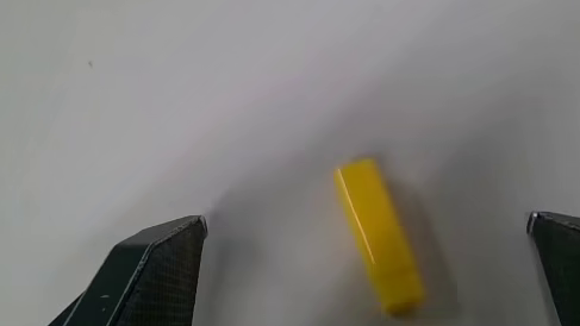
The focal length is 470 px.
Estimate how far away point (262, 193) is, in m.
0.117
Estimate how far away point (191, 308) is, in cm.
9.1
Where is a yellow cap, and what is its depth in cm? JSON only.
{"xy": [374, 224], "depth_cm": 10.4}
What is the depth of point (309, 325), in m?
0.102
